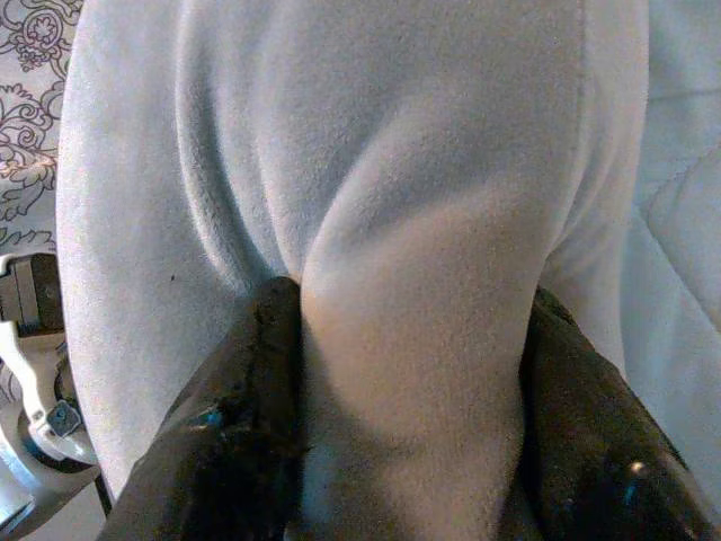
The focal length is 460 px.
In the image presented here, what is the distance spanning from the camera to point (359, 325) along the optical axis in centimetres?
7.2

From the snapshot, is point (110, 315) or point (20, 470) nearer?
point (110, 315)

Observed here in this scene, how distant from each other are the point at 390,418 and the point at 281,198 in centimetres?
4.4

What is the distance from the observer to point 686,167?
14.4cm

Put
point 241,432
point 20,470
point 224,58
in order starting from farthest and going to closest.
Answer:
point 20,470 → point 224,58 → point 241,432

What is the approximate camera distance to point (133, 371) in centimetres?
10.0

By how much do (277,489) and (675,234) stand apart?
138 millimetres

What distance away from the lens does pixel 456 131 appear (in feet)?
0.23

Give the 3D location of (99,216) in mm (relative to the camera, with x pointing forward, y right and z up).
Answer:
(110, -61, 13)

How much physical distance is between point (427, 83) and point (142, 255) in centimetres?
7.2

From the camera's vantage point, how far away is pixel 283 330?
0.256 feet

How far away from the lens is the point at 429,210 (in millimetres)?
71

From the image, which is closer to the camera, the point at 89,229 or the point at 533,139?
the point at 533,139

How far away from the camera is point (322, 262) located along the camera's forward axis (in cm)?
8.0

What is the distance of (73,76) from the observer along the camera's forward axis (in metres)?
0.12

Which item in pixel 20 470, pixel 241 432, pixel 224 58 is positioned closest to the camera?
pixel 241 432

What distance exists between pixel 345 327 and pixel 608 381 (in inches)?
1.51

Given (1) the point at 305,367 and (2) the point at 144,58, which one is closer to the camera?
(1) the point at 305,367

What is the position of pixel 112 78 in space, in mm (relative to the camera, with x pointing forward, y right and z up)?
(113, -60, 47)

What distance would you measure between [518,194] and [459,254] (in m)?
0.01

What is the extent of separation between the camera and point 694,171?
0.14 metres

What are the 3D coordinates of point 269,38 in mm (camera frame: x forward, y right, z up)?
(83, -16, 41)

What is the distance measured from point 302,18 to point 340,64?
0.43 inches
